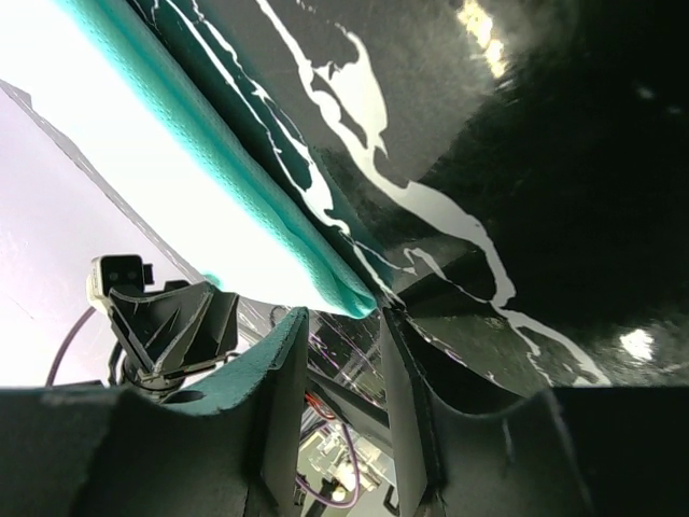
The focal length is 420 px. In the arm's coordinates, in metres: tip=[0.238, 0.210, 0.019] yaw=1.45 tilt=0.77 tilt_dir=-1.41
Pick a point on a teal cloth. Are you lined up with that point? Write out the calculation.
Teal cloth: pixel (113, 27)
Spot straight below the gripper: (346, 314)
Gap right in the picture ~ -0.075 m
Gap up in the picture ~ 0.077 m
Picture right, in the arm's axes = (cos(yaw), sin(yaw)) = (cos(1.45), sin(1.45)) = (0.121, 0.993)
Picture up, in the arm's axes = (-sin(yaw), cos(yaw)) = (-0.993, 0.121)
Move = gap right * picture right + gap up * picture up = -0.075 * (0.121, 0.993) + 0.077 * (-0.993, 0.121) = (-0.086, -0.065) m
Goal = tip + move = (0.238, 0.210) + (-0.086, -0.065) = (0.152, 0.145) m
Length of the move = sqrt((-0.086)**2 + (-0.065)**2) = 0.108 m
Lined up (within 0.02 m)? 0.108 >= 0.02, so no
